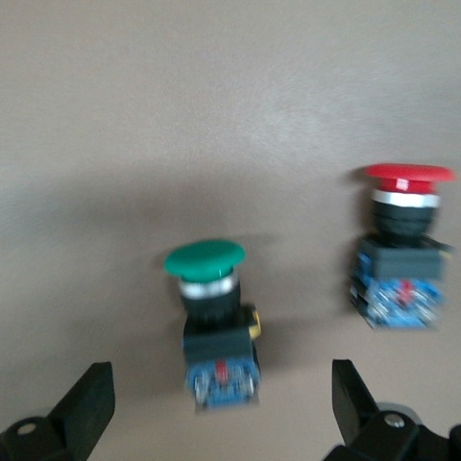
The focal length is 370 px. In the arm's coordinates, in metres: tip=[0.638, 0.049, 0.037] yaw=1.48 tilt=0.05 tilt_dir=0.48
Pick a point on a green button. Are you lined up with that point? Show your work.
Green button: at (217, 321)
Spot straight below the gripper: (223, 351)
Gap right in the picture ≈ -0.003 m
Gap up in the picture ≈ 0.013 m
Picture right, in the arm's axes = (cos(yaw), sin(yaw)) = (cos(1.48), sin(1.48)) = (0.091, 0.996)
Picture up, in the arm's axes = (-sin(yaw), cos(yaw)) = (-0.996, 0.091)
Move = gap right * picture right + gap up * picture up = -0.003 * (0.091, 0.996) + 0.013 * (-0.996, 0.091) = (-0.013, -0.002) m
Target = tip + move = (0.638, 0.049) + (-0.013, -0.002) = (0.625, 0.047) m
Length of the move = sqrt((-0.013)^2 + (-0.002)^2) = 0.013 m
Lined up (within 0.02 m)? 0.013 < 0.02, so yes
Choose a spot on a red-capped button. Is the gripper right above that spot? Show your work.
Red-capped button: at (402, 246)
Spot straight below the gripper: (223, 351)
Gap right in the picture ≈ 0.086 m
Gap up in the picture ≈ 0.048 m
Picture right, in the arm's axes = (cos(yaw), sin(yaw)) = (cos(1.48), sin(1.48)) = (0.091, 0.996)
Picture up, in the arm's axes = (-sin(yaw), cos(yaw)) = (-0.996, 0.091)
Move = gap right * picture right + gap up * picture up = 0.086 * (0.091, 0.996) + 0.048 * (-0.996, 0.091) = (-0.040, 0.090) m
Target = tip + move = (0.638, 0.049) + (-0.040, 0.090) = (0.598, 0.139) m
Length of the move = sqrt((-0.040)^2 + 0.090^2) = 0.098 m
Lined up (within 0.02 m)? 0.098 >= 0.02, so no
